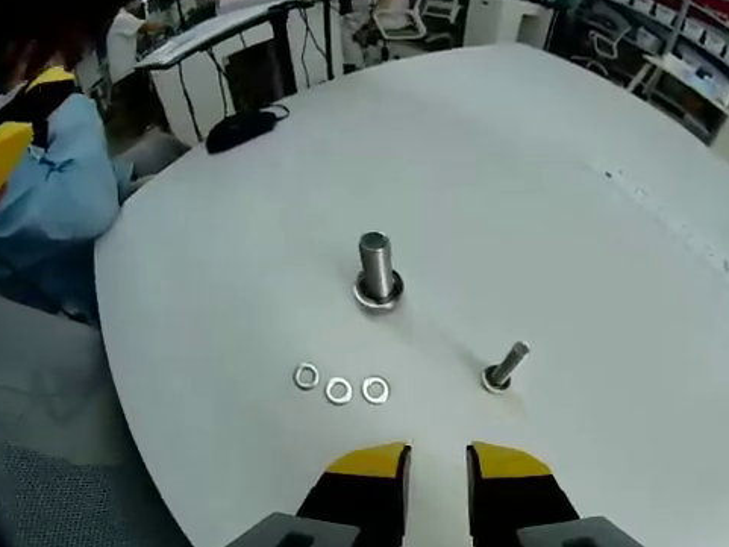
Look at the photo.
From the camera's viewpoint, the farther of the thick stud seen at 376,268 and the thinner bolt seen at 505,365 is the thick stud.
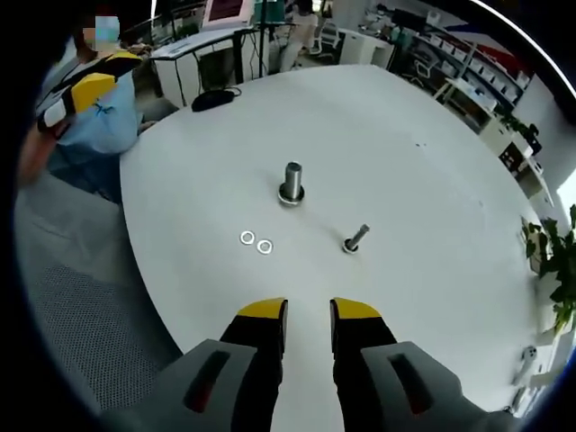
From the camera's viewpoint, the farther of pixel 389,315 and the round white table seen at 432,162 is the round white table seen at 432,162.
